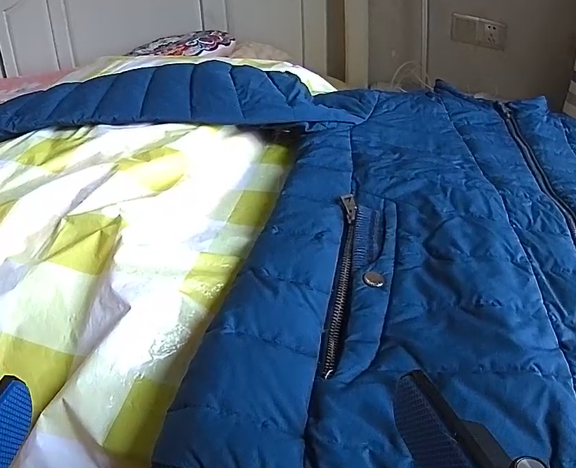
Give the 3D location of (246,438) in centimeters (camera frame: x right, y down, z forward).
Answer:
(-1.5, 8.6, 16.8)

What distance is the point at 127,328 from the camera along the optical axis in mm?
231

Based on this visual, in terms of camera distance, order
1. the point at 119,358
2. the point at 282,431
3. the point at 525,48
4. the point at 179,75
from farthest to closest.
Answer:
the point at 525,48 > the point at 179,75 > the point at 119,358 > the point at 282,431

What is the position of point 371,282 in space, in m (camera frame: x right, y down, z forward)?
(0.053, 0.030, 0.270)

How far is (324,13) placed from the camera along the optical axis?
1212mm

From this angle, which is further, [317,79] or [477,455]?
[317,79]

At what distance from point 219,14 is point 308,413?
135.0cm

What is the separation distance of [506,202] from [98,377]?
0.342 m

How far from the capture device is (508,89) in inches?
48.41

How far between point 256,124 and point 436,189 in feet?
0.649

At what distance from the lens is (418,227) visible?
0.318 metres

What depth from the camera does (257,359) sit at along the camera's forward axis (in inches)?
8.17

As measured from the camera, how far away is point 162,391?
21.8cm

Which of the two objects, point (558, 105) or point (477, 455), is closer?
point (477, 455)

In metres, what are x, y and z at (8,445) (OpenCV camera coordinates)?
(-0.065, 0.051, 0.079)

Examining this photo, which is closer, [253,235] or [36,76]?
[253,235]

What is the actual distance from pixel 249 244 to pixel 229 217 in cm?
4.5

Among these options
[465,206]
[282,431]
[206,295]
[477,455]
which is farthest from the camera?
[465,206]

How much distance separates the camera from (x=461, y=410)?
18.0cm

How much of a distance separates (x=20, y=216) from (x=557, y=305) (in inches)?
15.73

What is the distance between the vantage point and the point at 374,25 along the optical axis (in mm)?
1222

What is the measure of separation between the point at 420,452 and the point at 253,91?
445 millimetres

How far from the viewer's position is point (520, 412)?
173mm
